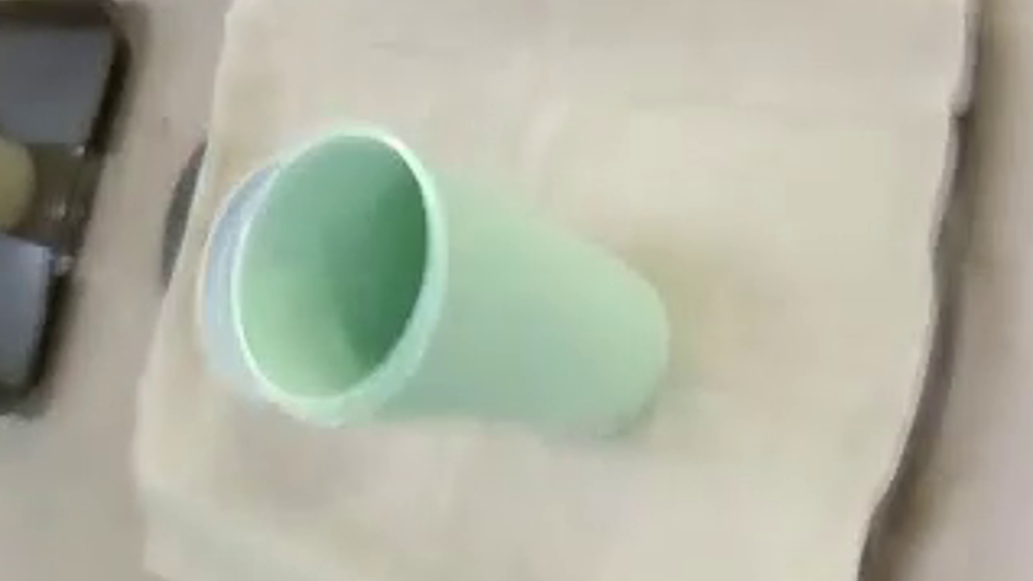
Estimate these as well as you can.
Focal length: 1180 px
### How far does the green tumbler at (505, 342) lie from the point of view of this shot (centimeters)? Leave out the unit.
35.5

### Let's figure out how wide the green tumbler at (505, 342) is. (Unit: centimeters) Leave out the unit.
7.8

